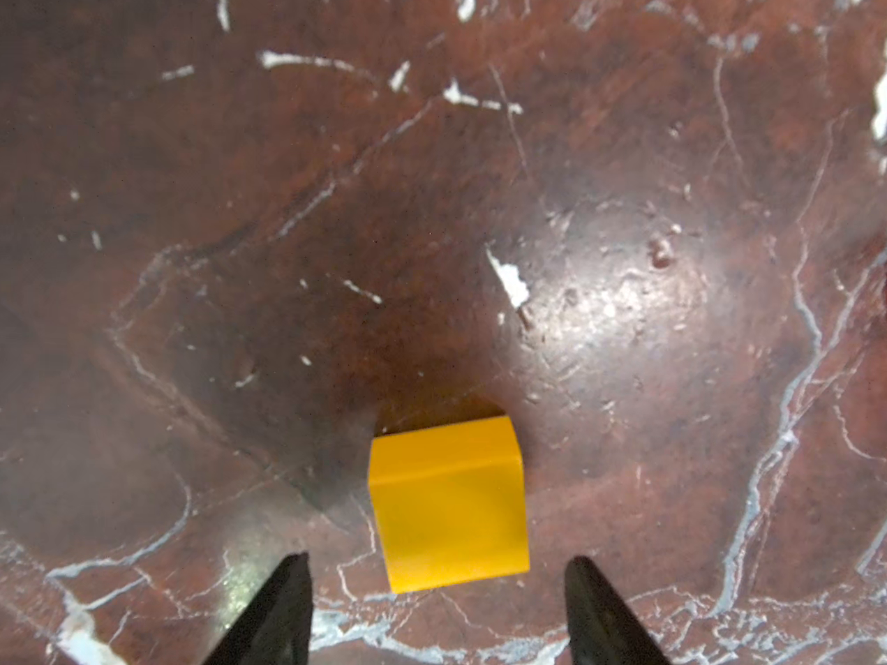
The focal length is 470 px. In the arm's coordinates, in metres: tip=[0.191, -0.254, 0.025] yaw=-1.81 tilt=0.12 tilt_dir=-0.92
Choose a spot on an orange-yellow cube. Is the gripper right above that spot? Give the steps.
Orange-yellow cube: at (444, 475)
Spot straight below the gripper: (438, 566)
Gap right in the picture ≈ 0.002 m
Gap up in the picture ≈ 0.022 m
Picture right, in the arm's axes = (cos(yaw), sin(yaw)) = (cos(-1.81), sin(-1.81)) = (-0.237, -0.972)
Picture up, in the arm's axes = (-sin(yaw), cos(yaw)) = (0.972, -0.237)
Move = gap right × picture right + gap up × picture up = 0.002 × (-0.237, -0.972) + 0.022 × (0.972, -0.237) = (0.021, -0.007) m
Target = tip + move = (0.191, -0.254) + (0.021, -0.007) = (0.212, -0.261) m
Length of the move = √(0.021² + (-0.007)²) = 0.022 m
Lined up (within 0.02 m)? 0.022 ≥ 0.02, so no
